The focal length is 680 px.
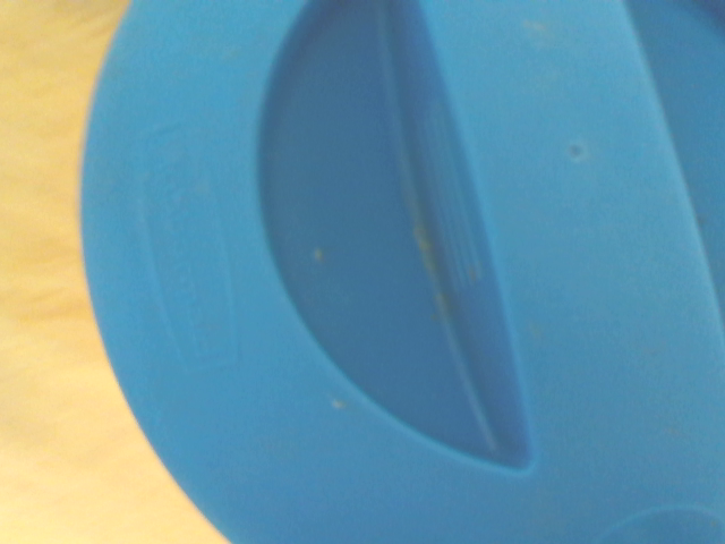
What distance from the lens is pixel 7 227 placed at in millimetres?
375

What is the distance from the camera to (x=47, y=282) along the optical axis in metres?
0.373

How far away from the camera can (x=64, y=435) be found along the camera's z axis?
1.192ft

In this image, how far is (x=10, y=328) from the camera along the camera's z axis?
0.368m

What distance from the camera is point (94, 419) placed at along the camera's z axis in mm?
366

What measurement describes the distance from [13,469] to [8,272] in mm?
103

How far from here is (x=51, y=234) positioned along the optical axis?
377 millimetres

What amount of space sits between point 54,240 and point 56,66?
0.100m

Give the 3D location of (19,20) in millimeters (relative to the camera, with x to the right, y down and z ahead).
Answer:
(-194, -139, 392)

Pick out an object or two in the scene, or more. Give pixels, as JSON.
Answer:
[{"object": "blue lid", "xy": [374, 273]}]

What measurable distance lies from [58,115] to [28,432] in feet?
0.565

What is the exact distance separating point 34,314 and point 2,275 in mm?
27

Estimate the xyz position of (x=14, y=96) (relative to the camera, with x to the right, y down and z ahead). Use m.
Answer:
(-0.194, -0.094, 0.385)

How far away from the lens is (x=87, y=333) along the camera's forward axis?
0.372m

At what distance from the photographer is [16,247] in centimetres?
37.4
